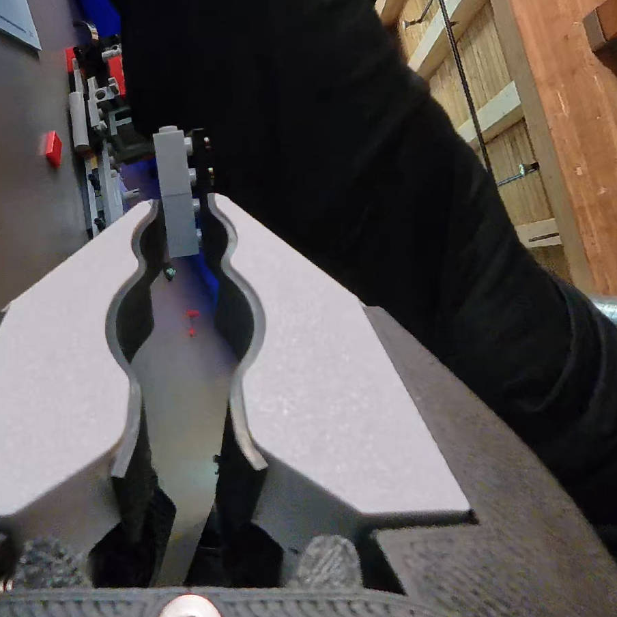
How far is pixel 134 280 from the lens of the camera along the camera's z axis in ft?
0.319

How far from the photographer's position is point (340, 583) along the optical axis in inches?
2.44

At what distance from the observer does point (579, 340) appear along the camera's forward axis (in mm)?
331

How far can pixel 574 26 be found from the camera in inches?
153.26

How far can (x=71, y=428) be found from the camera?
0.070 m

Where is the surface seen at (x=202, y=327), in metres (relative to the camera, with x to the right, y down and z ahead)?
(-0.107, 0.016, 0.517)

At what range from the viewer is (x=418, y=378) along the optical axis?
8.8cm

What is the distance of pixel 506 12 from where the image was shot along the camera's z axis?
396.5 cm

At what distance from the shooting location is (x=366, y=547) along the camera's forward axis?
0.222 feet

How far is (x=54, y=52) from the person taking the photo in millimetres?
253
